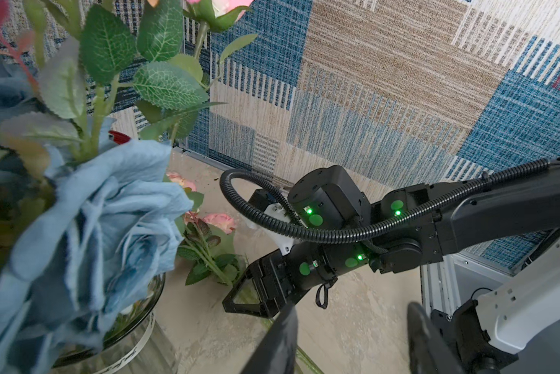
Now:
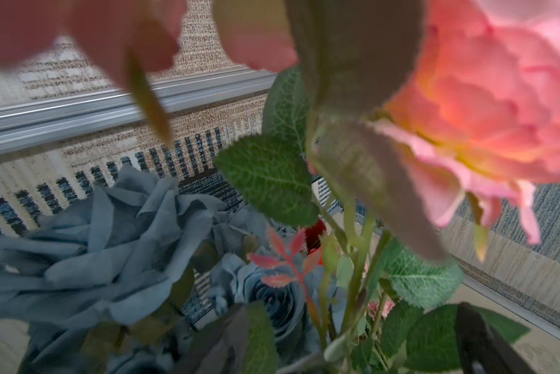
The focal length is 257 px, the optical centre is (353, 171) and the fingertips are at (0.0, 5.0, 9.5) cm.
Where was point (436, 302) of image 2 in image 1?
[181, 107]
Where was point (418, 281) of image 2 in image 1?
[165, 91]
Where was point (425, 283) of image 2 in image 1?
[170, 92]
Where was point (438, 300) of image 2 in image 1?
[183, 105]
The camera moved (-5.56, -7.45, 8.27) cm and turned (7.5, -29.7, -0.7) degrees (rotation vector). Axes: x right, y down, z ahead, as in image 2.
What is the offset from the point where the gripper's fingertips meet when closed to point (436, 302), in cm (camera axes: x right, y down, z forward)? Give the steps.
In image 1: (181, 107)
Lens distortion: small, but non-square pixels can throw off triangulation
Depth by eye ~ 12.6 cm
Right of the camera ~ 4.1 cm
Down from the camera ~ 6.1 cm
From the fingertips = (right, down, depth) - fingertips = (4.1, 6.1, 12.6) - (0.0, 5.0, 9.5) = (4.1, 1.1, 3.1) cm
Between the fingers? no
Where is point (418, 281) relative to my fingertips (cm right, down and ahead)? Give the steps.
In image 1: (165, 91)
Lens distortion: small, but non-square pixels can throw off triangulation
Depth by eye ~ 12.7 cm
Right of the camera ~ 3.2 cm
Down from the camera ~ 5.1 cm
From the fingertips = (right, down, depth) - fingertips = (3.2, 5.1, 12.7) - (0.0, 5.0, 9.5) = (3.2, 0.1, 3.2) cm
Between the fingers? no
